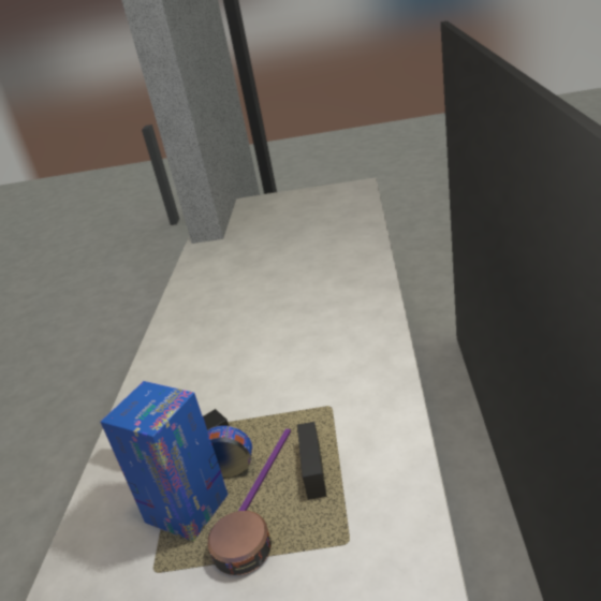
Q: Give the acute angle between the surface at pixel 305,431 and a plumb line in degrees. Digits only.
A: 90
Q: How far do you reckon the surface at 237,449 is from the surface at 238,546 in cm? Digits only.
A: 16.1
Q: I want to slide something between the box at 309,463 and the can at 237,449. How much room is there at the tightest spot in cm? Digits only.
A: 7.6
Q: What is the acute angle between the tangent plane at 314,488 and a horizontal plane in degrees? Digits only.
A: 90
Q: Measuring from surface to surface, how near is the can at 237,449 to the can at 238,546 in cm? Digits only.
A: 9.3
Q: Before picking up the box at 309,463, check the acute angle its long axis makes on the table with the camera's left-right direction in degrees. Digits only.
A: 86
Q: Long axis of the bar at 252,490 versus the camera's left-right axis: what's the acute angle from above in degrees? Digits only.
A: 68
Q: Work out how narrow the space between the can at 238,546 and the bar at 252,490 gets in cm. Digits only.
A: 0.9
